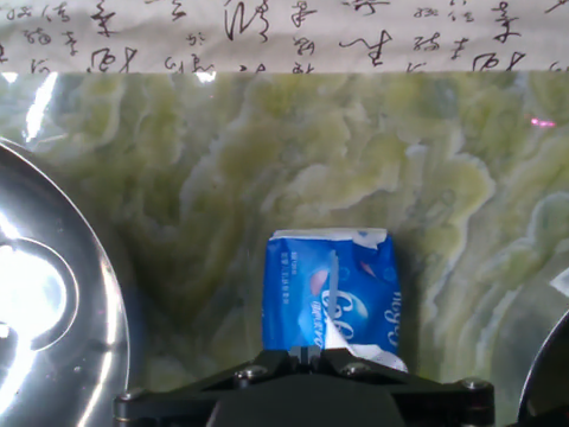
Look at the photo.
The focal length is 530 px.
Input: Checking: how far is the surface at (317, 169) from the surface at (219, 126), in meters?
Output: It's about 0.087 meters.
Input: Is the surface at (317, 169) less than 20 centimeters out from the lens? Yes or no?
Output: no
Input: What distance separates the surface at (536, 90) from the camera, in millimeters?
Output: Roughly 414 millimeters from the viewpoint.
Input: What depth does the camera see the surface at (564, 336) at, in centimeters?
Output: The surface at (564, 336) sits about 41.8 centimeters away.
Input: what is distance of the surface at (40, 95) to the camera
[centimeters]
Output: About 45.1 centimeters from the camera.
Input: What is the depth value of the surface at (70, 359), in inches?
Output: 17.9 inches.
